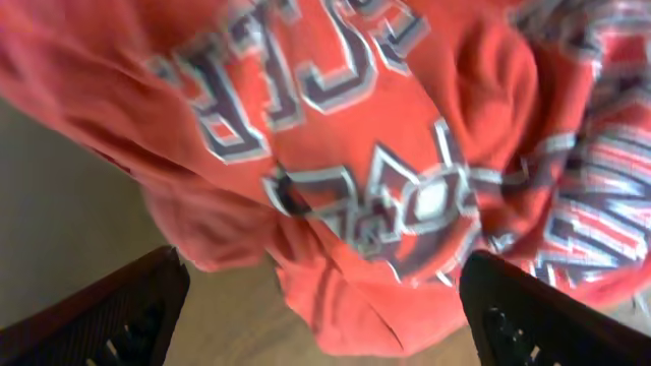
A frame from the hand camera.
The sideways correction needed to align the end effector with the lettered shirt at (355, 132) is 12 millimetres right.
The gripper's remaining advance to be level with the lettered shirt at (355, 132) is 48 millimetres.
To bring the jaws onto the lettered shirt at (355, 132) vertically in the wrist view, the gripper should travel 37 millimetres up.
